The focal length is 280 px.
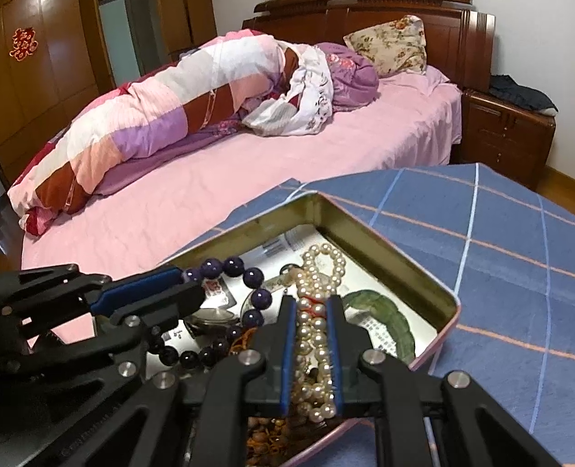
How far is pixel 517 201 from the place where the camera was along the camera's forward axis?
235mm

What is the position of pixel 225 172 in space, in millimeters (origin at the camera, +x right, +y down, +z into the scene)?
(-155, -149, 669)

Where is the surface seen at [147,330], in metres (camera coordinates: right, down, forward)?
(-0.063, 0.043, 0.108)

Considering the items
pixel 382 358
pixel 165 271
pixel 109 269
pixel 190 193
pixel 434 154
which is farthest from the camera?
pixel 434 154

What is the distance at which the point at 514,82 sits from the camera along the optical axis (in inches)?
40.29

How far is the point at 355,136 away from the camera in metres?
0.755

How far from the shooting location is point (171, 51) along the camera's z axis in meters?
2.170

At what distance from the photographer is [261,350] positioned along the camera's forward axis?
85mm

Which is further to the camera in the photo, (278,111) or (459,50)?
(459,50)

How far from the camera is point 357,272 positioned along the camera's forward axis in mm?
208

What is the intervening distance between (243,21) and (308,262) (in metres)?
2.685

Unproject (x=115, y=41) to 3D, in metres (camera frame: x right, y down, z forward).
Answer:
(-2.086, -2.249, 2.228)

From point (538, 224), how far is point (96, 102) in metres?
1.126

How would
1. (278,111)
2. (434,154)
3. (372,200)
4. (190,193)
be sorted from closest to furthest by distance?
(372,200) → (190,193) → (278,111) → (434,154)

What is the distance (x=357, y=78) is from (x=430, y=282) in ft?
3.213

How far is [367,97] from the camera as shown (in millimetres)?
946

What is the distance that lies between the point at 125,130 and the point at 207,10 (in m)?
2.664

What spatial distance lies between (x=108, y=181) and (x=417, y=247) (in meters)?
0.814

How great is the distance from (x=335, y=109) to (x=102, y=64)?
212.6cm

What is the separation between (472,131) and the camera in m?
1.149

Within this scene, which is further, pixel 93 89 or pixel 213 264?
pixel 93 89

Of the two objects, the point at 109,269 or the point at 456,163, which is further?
the point at 456,163

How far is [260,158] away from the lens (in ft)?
2.306
